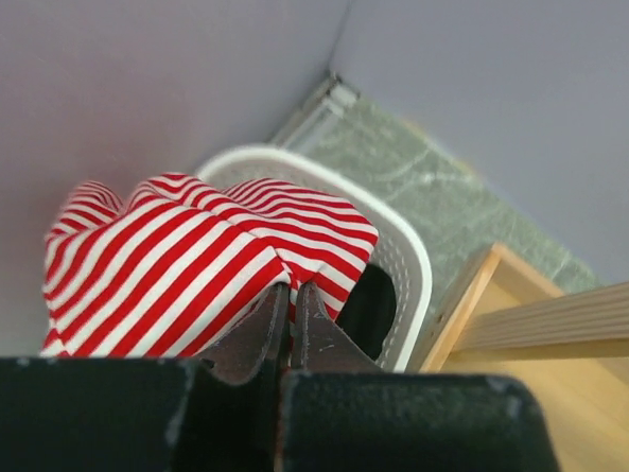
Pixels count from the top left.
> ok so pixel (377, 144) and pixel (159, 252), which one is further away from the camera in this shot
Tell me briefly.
I think pixel (377, 144).
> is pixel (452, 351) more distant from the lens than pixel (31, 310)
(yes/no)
yes
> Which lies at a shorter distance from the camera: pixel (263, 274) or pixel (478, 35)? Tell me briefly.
pixel (263, 274)
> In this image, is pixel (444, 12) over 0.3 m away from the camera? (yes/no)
yes
